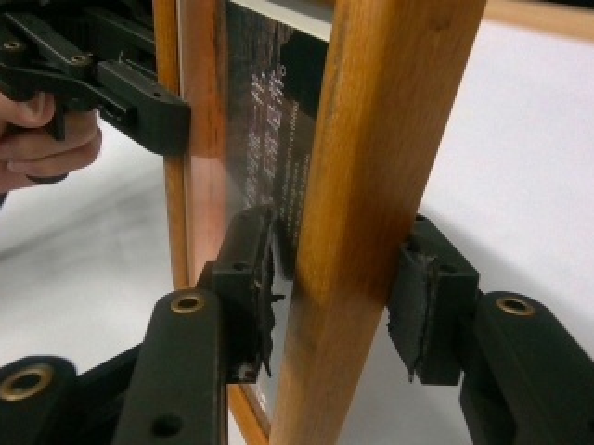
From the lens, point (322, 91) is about 0.07 m away.
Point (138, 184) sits 0.34 m from the camera.
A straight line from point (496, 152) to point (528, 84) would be 0.09 m long.
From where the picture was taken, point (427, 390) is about 0.18 m away.
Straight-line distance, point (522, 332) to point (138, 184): 0.33 m.
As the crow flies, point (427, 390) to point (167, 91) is 0.16 m.
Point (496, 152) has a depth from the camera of 0.27 m.
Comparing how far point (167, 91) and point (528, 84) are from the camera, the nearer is point (167, 91).
